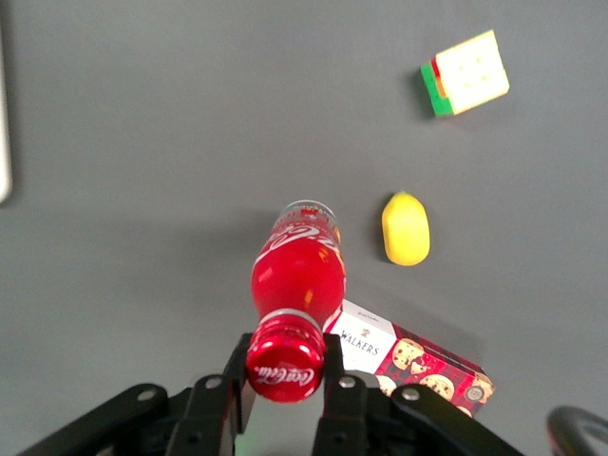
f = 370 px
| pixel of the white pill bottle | Can't see any white pill bottle. |
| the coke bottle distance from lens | 17 cm. |
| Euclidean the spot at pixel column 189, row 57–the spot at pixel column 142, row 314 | 32 cm. |
